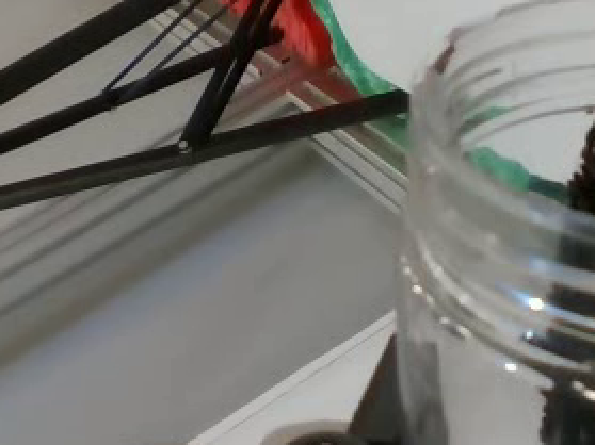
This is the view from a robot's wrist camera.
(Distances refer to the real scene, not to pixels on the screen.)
distance the spot at pixel (229, 394) to the spot at pixel (293, 37): 332mm
measured distance the spot at pixel (120, 216) to the spot at pixel (242, 350): 197mm
the spot at pixel (293, 37) depth (from camera): 1099mm
shallower of the spot at pixel (229, 394) and the spot at pixel (120, 216): the spot at pixel (229, 394)
range to the spot at pixel (372, 126): 1005mm
range to the spot at pixel (274, 352): 950mm
which nearer the spot at pixel (148, 105) or the spot at pixel (242, 350): the spot at pixel (242, 350)
